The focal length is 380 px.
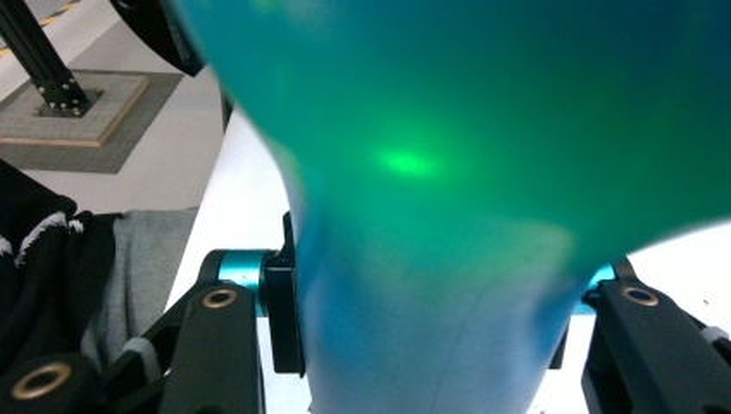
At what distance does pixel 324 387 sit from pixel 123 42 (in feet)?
7.302

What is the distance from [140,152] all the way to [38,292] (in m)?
1.157

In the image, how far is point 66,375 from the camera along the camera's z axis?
0.055 m

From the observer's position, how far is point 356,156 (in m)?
0.056

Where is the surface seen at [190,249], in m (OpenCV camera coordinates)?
(-0.103, 0.025, 0.221)

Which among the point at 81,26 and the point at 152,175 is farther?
the point at 81,26

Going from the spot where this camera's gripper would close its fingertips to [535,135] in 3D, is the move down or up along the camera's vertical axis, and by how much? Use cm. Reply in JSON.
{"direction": "up", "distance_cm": 1.6}

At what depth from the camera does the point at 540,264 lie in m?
0.061

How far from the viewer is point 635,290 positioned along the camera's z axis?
0.072 m

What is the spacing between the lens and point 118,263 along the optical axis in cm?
31.9

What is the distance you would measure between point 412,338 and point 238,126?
0.271 meters

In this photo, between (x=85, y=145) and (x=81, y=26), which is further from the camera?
(x=81, y=26)

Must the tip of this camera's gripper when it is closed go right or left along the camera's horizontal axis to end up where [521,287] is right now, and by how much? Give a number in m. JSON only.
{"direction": "right", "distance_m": 0.018}

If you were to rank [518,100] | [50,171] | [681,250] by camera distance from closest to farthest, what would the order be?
[518,100], [681,250], [50,171]

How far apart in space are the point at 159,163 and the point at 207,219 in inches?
45.80

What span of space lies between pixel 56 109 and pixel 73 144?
22.8cm

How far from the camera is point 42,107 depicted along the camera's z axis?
138.4 cm

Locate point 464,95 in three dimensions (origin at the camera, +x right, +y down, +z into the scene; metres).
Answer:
(0.014, -0.015, 0.051)

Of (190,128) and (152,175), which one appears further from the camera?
(190,128)

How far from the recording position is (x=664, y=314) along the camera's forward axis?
0.064m

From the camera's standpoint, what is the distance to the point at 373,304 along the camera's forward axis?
0.223ft

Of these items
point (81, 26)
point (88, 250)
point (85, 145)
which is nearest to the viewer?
point (88, 250)

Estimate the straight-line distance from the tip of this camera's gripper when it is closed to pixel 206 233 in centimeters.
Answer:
15.8

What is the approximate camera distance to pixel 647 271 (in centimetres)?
22.0

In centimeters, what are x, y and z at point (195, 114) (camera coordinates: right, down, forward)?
(-63.9, -34.7, 141.2)

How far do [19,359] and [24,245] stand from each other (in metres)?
0.103

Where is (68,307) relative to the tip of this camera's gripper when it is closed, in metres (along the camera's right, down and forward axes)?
(-0.230, 0.069, 0.165)
